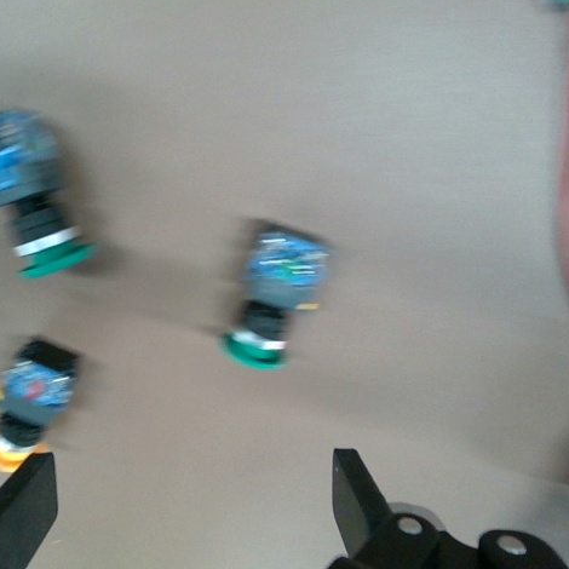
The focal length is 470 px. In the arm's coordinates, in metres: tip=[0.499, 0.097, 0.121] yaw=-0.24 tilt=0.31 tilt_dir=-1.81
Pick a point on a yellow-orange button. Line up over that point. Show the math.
Yellow-orange button: at (28, 407)
Going straight down, the gripper lands at: (208, 303)
Error right in the image ≈ -0.109 m
Error up in the image ≈ -0.052 m
Image right, in the arm's axes = (cos(yaw), sin(yaw)) = (cos(-0.24), sin(-0.24)) = (0.971, -0.238)
Image up, in the arm's axes = (-sin(yaw), cos(yaw)) = (0.238, 0.971)
Move = error right × image right + error up × image up = -0.109 × (0.971, -0.238) + (-0.052) × (0.238, 0.971) = (-0.118, -0.025) m
Goal = tip + move = (0.499, 0.097) + (-0.118, -0.025) = (0.381, 0.072) m
Length of the move = √((-0.118)² + (-0.025)²) = 0.121 m
Lined up before the move (within 0.02 m)? 0.121 ≥ 0.02, so no
